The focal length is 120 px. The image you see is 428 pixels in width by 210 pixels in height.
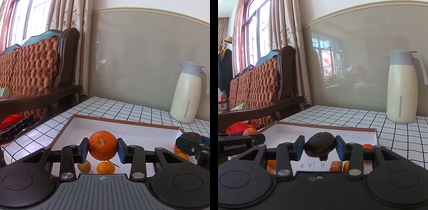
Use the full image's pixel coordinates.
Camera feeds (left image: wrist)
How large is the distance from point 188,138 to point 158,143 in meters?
0.173

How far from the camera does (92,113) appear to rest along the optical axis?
48.0 centimetres

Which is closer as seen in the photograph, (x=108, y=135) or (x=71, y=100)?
(x=108, y=135)

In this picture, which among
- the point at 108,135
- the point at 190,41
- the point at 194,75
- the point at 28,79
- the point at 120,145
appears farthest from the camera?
the point at 28,79

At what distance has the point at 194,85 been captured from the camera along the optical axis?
1.324 ft

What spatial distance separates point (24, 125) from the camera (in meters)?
0.502

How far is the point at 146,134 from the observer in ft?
1.091

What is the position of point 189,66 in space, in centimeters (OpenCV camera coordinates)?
(36.0, -17.1, 40.2)

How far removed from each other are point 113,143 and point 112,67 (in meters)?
0.588

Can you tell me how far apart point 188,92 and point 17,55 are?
3.655 ft

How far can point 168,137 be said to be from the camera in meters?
0.325

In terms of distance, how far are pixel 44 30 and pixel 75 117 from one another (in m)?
0.836

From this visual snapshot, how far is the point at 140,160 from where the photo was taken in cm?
7.5

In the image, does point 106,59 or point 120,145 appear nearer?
point 120,145

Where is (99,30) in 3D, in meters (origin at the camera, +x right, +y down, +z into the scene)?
(-0.033, -0.447, 0.624)

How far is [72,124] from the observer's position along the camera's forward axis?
12.95 inches

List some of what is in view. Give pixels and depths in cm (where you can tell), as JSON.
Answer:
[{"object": "cream thermos jug", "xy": [187, 93], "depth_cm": 42.5}, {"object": "yellowish round fruit", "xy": [84, 165]}, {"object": "shallow white box", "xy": [135, 132], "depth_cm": 33.5}, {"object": "white grid-tiled table", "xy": [119, 108], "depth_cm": 55.6}]

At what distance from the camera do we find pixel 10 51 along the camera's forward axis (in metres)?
0.781
